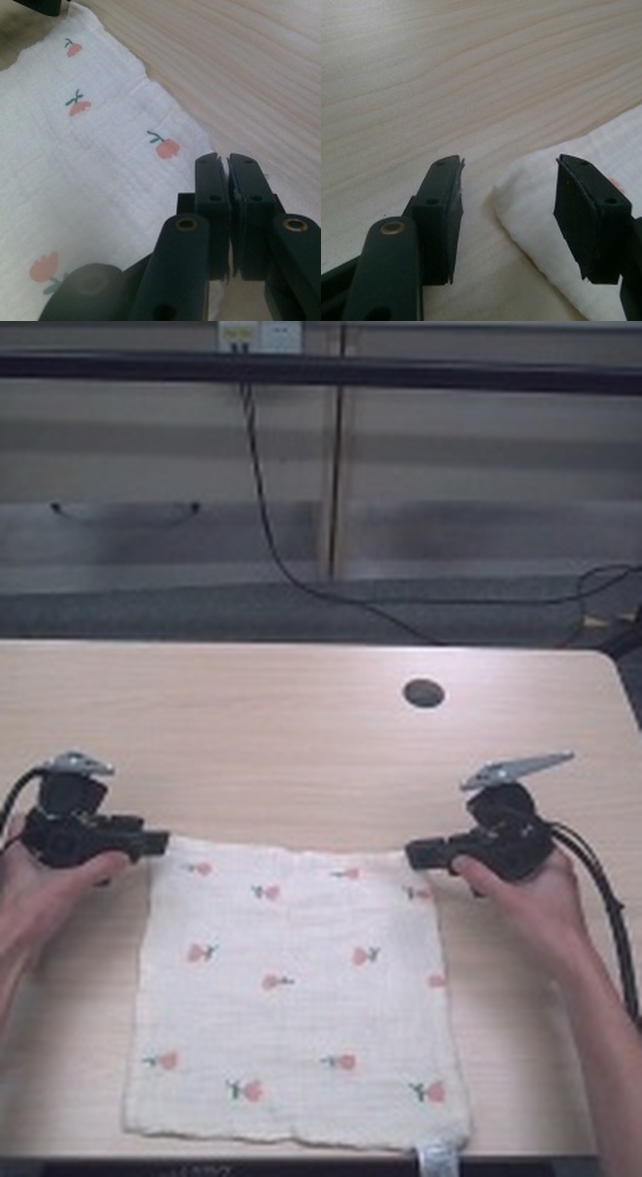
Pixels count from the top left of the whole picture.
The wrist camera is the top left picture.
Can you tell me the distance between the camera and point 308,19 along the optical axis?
17.7 centimetres

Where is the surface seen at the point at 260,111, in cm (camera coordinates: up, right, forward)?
(2.7, 5.6, 15.7)

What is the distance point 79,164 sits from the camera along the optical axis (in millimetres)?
190

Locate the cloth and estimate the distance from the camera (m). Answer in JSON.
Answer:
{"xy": [48, 166], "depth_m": 0.199}

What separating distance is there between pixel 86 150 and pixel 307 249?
0.158m

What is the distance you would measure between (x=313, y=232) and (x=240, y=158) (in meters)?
0.046

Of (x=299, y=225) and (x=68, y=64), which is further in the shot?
(x=68, y=64)

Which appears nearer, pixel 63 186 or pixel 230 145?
pixel 230 145

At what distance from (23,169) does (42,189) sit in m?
0.027

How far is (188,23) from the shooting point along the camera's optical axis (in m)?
0.220

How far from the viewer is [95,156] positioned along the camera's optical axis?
0.617ft

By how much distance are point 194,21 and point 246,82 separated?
0.079 m

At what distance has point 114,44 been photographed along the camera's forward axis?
0.793ft

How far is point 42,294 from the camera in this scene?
0.155 metres

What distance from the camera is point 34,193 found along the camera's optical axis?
0.632ft

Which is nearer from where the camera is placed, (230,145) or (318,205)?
(318,205)

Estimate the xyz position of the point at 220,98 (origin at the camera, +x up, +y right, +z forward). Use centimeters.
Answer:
(3.8, 3.6, 17.3)

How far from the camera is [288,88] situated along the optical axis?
158 millimetres
